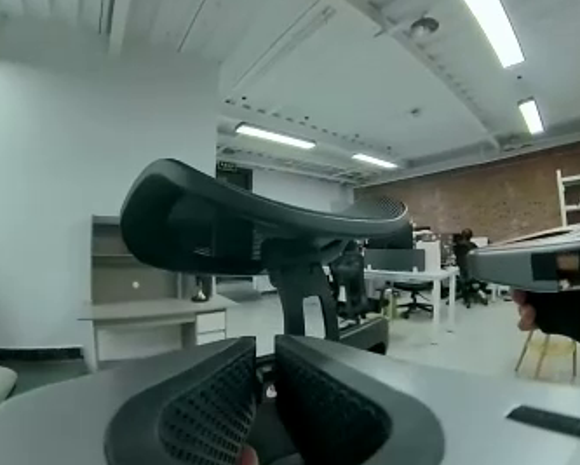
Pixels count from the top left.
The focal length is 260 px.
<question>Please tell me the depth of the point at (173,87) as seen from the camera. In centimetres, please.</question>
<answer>It's about 190.4 centimetres away.</answer>
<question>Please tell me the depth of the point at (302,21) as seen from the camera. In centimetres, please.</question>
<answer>It's about 177.5 centimetres away.</answer>
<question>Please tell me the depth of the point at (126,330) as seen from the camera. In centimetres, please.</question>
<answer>It's about 157.7 centimetres away.</answer>
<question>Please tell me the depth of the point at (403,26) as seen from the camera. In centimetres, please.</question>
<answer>It's about 163.6 centimetres away.</answer>
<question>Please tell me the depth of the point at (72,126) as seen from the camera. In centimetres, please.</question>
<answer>It's about 142.5 centimetres away.</answer>
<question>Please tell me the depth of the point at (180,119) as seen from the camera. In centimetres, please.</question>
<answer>It's about 194.4 centimetres away.</answer>
